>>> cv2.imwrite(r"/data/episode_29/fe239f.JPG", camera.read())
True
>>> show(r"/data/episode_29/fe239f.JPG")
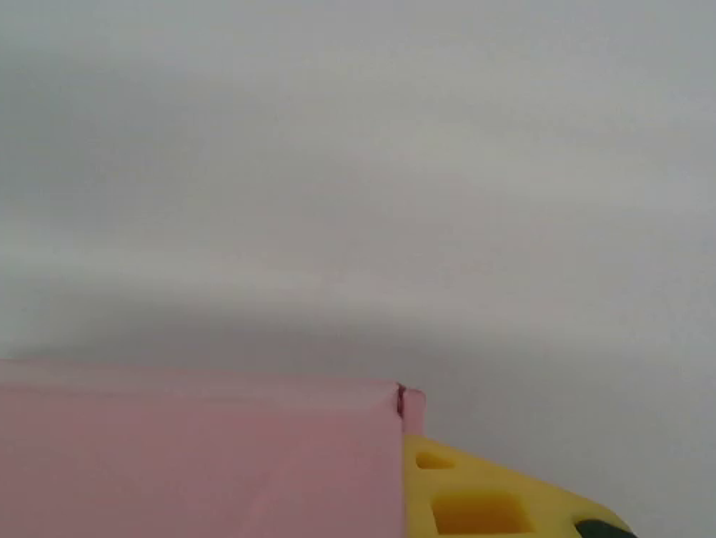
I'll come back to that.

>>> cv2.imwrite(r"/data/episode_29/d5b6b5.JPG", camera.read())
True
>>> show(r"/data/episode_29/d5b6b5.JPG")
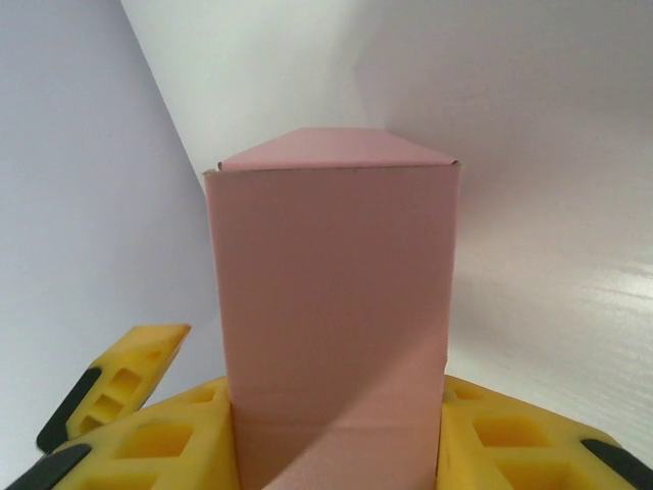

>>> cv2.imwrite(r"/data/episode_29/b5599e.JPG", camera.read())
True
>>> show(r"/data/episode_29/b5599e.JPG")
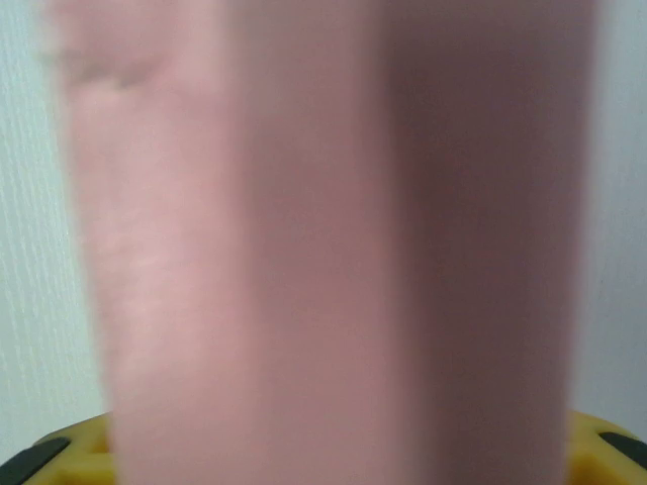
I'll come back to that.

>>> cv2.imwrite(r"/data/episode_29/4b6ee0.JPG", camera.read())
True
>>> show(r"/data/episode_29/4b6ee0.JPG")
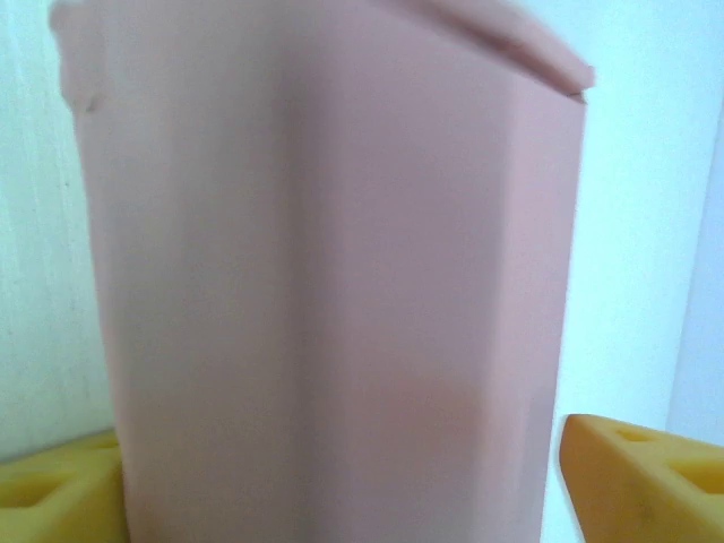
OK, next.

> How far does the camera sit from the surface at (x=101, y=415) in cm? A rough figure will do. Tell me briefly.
About 8 centimetres.
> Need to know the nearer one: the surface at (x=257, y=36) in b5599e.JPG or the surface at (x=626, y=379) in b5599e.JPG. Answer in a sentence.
The surface at (x=257, y=36) in b5599e.JPG is closest.
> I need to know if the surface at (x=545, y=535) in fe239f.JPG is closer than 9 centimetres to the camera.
Yes
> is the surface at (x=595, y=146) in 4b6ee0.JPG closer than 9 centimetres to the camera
No
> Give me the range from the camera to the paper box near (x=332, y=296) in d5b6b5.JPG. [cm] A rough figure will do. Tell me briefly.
Maybe 7 centimetres.
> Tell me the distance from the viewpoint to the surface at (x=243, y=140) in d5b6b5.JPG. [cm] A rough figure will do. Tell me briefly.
About 38 centimetres from the camera.
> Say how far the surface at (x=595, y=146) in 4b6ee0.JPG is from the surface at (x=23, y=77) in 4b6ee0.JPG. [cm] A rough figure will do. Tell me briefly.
Somewhere around 21 centimetres.
